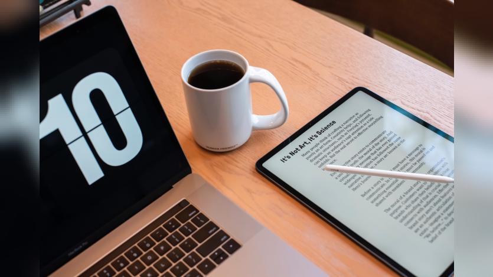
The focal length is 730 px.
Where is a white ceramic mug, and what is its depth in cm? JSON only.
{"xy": [228, 104], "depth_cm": 76.3}
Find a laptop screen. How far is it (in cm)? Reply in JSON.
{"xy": [98, 137], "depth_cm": 73.2}
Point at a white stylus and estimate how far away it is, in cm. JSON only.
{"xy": [388, 173], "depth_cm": 75.4}
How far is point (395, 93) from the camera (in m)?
0.86
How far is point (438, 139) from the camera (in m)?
0.80
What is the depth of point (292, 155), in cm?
80.1
